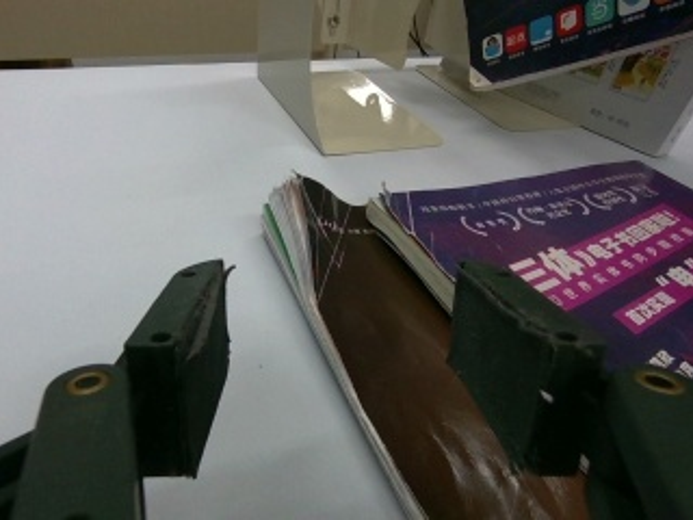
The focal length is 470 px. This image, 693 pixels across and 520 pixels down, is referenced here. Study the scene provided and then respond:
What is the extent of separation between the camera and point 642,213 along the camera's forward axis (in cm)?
23.7

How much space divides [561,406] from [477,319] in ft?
0.08

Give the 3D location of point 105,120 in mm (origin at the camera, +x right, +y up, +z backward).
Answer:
(-144, 84, -266)

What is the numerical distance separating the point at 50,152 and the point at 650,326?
0.28 m

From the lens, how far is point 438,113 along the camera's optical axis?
340 mm

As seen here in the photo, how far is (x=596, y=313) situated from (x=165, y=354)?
6.23 inches

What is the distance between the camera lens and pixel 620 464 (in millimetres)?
63

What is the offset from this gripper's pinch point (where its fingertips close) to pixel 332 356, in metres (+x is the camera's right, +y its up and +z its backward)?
(-0.004, -0.024, -0.035)

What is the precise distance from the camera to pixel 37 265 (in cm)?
16.7

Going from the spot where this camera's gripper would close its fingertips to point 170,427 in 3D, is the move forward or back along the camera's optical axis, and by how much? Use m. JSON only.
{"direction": "back", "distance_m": 0.045}

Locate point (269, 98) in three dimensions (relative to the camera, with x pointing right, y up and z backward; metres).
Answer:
(-0.054, 0.113, -0.323)

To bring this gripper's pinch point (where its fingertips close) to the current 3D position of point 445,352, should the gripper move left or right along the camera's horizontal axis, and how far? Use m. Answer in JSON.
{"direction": "right", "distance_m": 0.032}

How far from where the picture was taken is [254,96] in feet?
1.06

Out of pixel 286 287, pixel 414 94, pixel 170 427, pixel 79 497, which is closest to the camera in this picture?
pixel 79 497

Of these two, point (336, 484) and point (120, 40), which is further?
point (120, 40)

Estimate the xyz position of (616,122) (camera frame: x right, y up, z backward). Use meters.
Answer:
(0.181, 0.093, -0.334)

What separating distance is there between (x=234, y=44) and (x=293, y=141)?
4.462 feet

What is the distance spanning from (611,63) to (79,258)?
0.34 meters

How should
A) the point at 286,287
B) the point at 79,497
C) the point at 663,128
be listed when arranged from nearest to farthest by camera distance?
1. the point at 79,497
2. the point at 286,287
3. the point at 663,128

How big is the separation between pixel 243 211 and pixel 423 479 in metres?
0.14

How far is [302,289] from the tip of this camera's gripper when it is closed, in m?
0.05

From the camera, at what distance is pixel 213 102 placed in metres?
0.31

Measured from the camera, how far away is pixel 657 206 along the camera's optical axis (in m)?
0.24

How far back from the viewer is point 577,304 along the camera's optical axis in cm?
17.6

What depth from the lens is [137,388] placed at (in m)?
0.07

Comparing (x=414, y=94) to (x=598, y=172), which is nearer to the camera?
(x=598, y=172)

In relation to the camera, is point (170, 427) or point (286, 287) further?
point (286, 287)
